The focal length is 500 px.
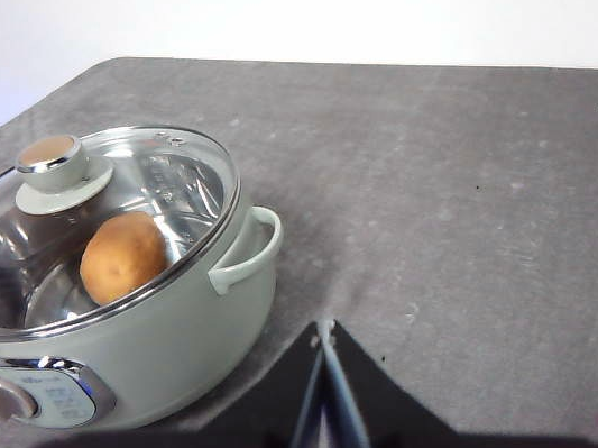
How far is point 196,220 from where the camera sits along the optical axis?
48.5 cm

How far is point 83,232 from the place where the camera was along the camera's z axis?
465 mm

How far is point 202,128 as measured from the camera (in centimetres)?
75.0

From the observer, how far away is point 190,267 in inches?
13.15

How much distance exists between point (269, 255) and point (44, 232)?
0.230 meters

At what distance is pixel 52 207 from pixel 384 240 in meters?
0.295

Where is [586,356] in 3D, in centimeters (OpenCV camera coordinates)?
(21.4, 9.9, 36.7)

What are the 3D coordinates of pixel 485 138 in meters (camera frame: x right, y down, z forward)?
(0.223, -0.102, 0.599)

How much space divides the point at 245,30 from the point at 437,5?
1.082 feet

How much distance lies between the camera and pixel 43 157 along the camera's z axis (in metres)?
0.354

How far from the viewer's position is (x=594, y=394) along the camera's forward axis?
345 mm

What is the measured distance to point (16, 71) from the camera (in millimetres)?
1168

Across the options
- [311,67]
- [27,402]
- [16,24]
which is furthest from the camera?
[16,24]

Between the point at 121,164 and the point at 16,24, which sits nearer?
the point at 121,164

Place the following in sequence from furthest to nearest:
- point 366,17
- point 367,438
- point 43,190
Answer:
1. point 366,17
2. point 43,190
3. point 367,438

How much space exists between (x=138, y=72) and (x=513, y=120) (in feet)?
2.208

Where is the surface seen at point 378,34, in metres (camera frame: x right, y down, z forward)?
(0.123, -0.291, 0.781)

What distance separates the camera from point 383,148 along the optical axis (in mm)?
627

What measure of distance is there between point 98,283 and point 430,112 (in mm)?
466

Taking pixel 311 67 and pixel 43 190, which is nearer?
pixel 43 190

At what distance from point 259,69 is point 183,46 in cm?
17.6

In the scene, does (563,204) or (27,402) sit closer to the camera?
(27,402)

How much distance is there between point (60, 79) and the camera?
44.64 inches
